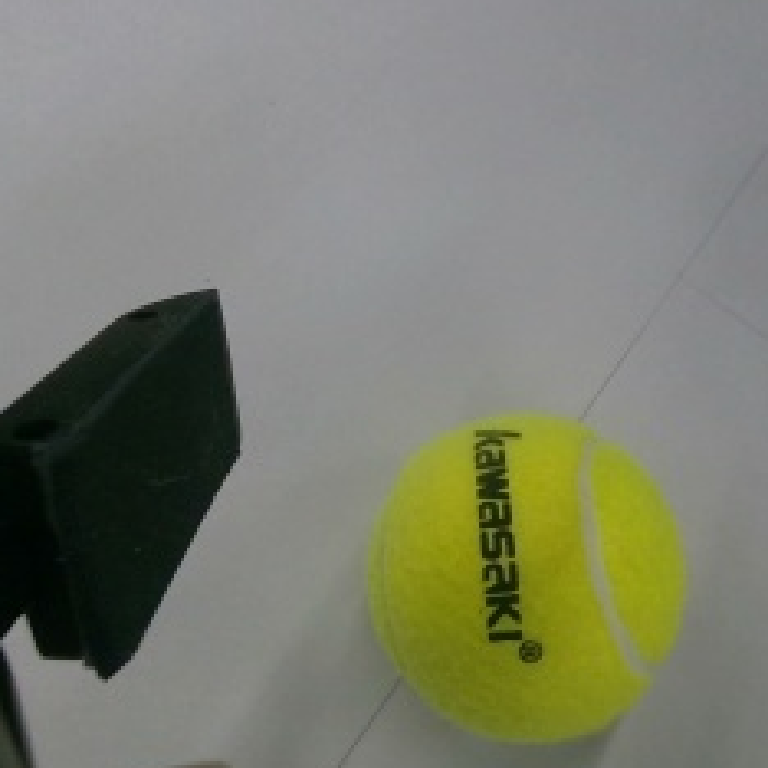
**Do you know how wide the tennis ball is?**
6.0 centimetres

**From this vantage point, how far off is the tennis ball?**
12.3 centimetres

